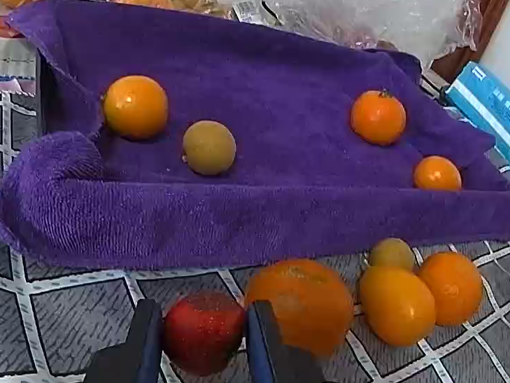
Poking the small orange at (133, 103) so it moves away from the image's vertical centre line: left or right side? Right.
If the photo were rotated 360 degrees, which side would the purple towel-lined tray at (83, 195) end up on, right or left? Left.
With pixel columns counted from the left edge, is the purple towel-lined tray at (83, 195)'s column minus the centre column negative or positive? Negative.
